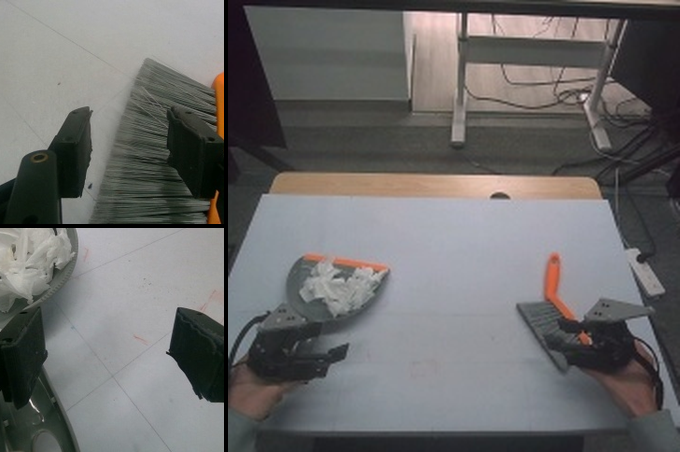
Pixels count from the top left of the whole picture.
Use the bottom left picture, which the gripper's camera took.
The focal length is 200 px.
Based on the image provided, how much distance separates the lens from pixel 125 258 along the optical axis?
0.672 feet

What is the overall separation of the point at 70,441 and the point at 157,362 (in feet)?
0.277

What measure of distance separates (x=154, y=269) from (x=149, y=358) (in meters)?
0.099

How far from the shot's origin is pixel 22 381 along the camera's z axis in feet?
0.255

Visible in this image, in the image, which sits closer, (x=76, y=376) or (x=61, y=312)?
(x=76, y=376)

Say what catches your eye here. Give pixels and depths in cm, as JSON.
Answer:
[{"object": "dustpan handle", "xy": [38, 424], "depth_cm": 10.8}]

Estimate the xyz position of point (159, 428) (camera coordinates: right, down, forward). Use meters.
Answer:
(0.031, 0.059, 0.137)

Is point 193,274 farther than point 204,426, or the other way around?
point 193,274

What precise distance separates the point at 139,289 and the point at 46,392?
4.88 inches

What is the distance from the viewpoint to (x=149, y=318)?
0.580ft

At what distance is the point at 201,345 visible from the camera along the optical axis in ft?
0.287

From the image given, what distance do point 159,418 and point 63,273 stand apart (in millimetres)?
122

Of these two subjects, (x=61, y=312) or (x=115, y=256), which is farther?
(x=115, y=256)

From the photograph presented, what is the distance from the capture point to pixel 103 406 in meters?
0.134

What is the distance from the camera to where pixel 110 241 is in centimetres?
21.1

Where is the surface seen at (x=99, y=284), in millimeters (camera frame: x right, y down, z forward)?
(-12, -50, 181)

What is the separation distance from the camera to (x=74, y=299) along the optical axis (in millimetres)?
167

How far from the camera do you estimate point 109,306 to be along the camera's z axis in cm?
17.2
